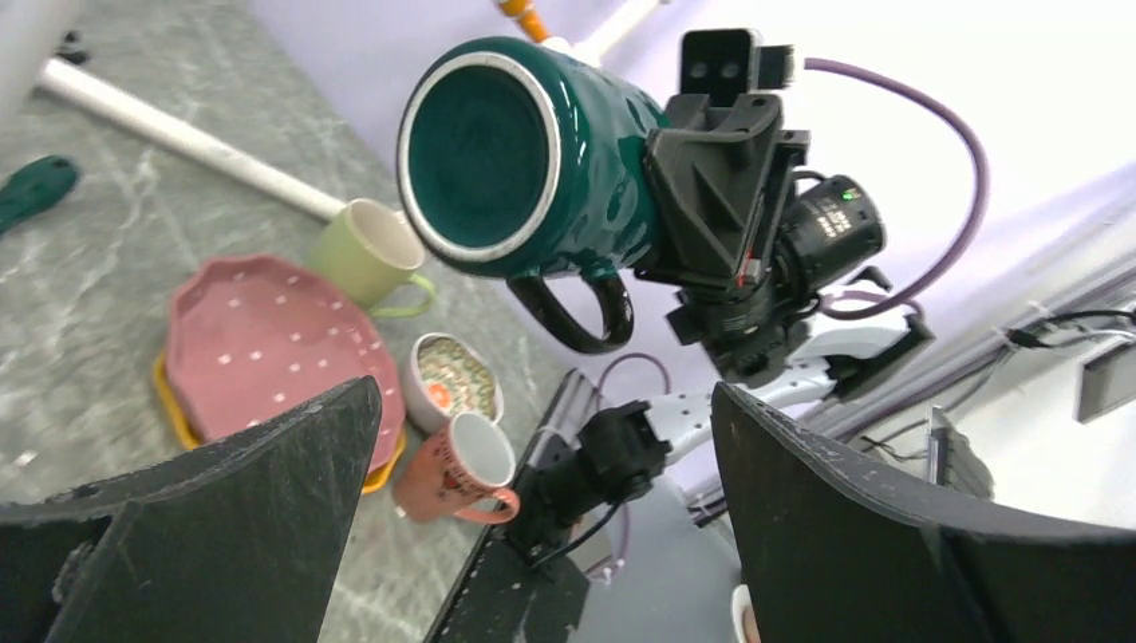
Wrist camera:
1. Tell me how wide the mug seen at <527, 127> is. (Unit: meters)
0.076
2. Report the longest visible dimension of the mug seen at <527, 127>. (Unit: meters)
0.108
3. What depth does the camera see the mug seen at <527, 127> at (meters)?
0.188
